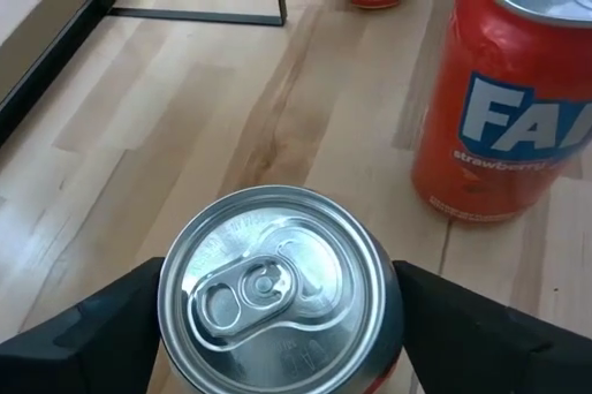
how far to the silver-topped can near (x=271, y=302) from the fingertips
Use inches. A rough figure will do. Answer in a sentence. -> From the fingertips, the distance to the silver-topped can near (x=271, y=302) comes to 1 inch.
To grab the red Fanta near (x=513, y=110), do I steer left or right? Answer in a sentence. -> Compared with the jaws, the red Fanta near (x=513, y=110) is off to the right.
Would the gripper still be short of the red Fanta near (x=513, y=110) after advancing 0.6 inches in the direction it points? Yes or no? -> yes
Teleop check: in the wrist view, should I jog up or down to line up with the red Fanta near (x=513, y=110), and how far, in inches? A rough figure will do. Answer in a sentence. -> In the wrist camera image, the vertical offset of the red Fanta near (x=513, y=110) from the gripper's pointing line is 2 inches up.
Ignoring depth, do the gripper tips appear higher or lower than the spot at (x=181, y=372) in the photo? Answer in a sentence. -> In the photo, the gripper tips appear higher than the spot at (x=181, y=372).
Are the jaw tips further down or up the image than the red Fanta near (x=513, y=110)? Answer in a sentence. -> The jaw tips are further down in the image.
